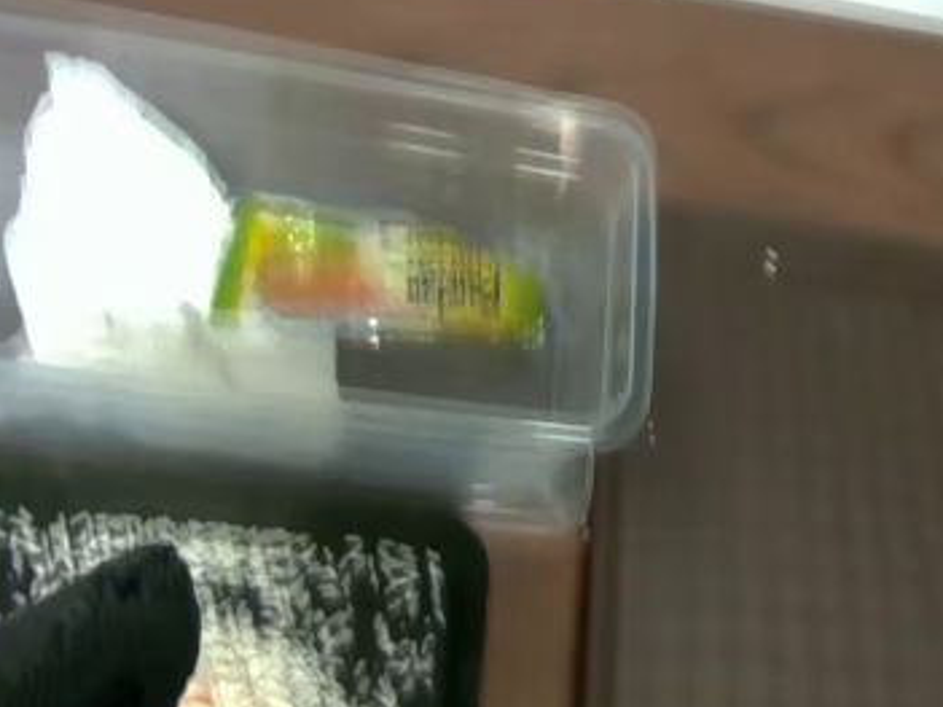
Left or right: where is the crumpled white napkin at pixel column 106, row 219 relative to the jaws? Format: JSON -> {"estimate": "left"}
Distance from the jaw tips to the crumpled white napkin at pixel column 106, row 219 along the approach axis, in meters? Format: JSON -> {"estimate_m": 0.247}
